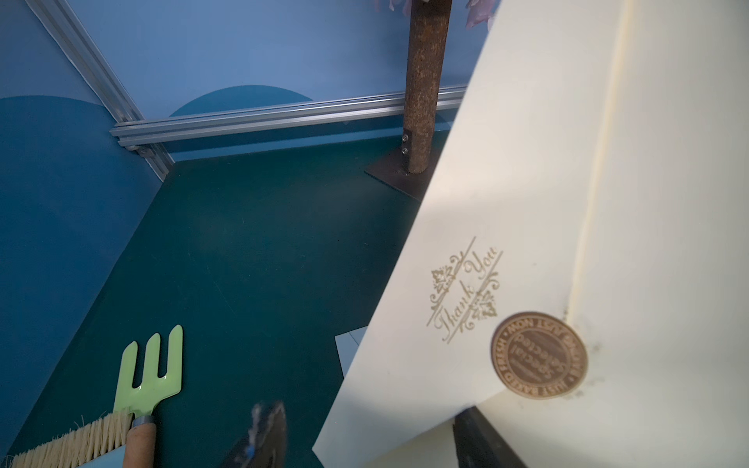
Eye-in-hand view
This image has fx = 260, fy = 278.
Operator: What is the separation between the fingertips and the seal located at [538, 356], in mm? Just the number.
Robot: 57
